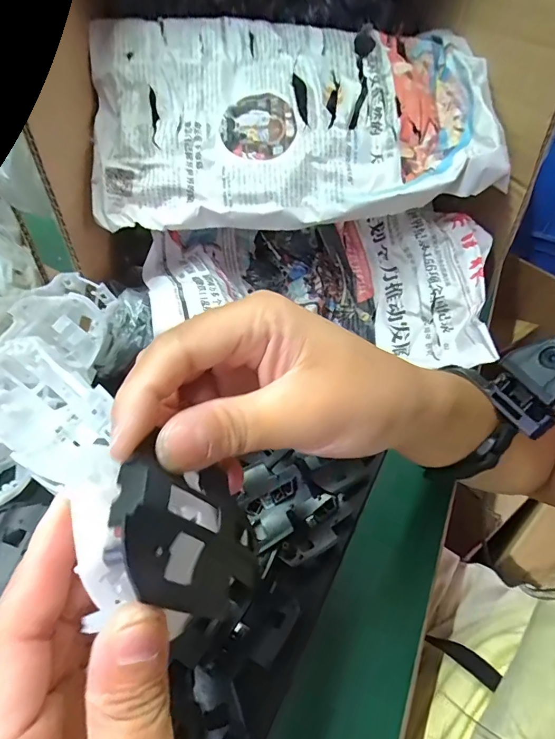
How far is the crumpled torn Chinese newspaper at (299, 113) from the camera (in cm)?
36.4
